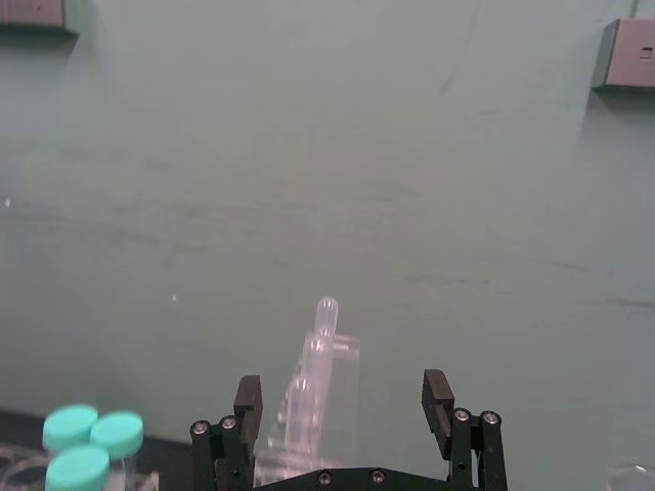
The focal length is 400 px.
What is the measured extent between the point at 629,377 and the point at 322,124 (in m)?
0.645

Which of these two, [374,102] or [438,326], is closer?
[374,102]

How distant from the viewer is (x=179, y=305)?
2.420 ft

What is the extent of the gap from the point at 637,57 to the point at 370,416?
2.274 feet

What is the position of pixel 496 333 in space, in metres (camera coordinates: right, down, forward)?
(0.283, 0.145, 0.663)

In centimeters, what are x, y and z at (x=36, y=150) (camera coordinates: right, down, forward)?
(-51.3, -17.0, 70.8)

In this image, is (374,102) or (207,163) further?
(207,163)

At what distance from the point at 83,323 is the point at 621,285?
0.947 metres

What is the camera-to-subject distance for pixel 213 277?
71.6 centimetres

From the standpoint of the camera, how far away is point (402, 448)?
74.5 centimetres

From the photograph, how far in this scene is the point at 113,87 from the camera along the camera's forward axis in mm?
666

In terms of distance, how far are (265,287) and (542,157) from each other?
489 mm

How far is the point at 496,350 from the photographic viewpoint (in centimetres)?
66.9

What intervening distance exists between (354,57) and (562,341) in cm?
55.8

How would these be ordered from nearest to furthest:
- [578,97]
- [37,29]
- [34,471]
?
[34,471] < [578,97] < [37,29]

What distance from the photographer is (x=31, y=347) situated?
80.6 cm

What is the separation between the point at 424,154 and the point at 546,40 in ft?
0.744

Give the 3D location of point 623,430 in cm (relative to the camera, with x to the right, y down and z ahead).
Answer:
(50.3, 31.0, 67.5)

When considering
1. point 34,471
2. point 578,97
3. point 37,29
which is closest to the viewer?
point 34,471

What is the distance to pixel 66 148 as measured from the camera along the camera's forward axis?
700 millimetres

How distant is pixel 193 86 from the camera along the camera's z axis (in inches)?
25.43

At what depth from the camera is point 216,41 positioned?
626 millimetres

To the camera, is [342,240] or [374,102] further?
[342,240]
